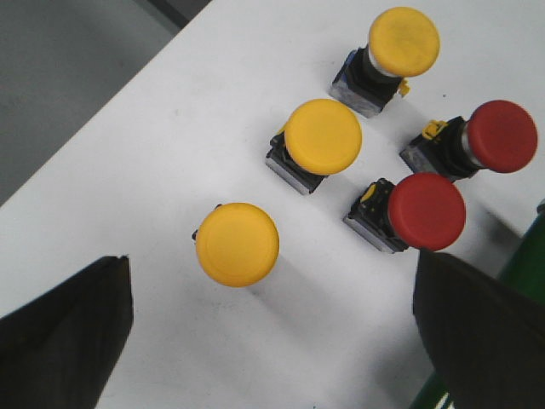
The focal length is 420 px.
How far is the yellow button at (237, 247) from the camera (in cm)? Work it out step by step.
Actual span ≈ 3.7 cm
Endpoints: (237, 203), (237, 286)
Span in the image = 286 - 203 = 83 px
Depth = focal length * actual span / span in the image = 420 * 3.7 / 83 = 18.7 cm
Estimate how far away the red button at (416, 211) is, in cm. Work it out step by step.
Actual span ≈ 3.7 cm
Endpoints: (388, 211), (465, 211)
Span in the image = 465 - 388 = 77 px
Depth = focal length * actual span / span in the image = 420 * 3.7 / 77 = 20.2 cm
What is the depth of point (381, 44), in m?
0.213
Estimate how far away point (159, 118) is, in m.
0.267
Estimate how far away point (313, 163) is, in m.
0.198
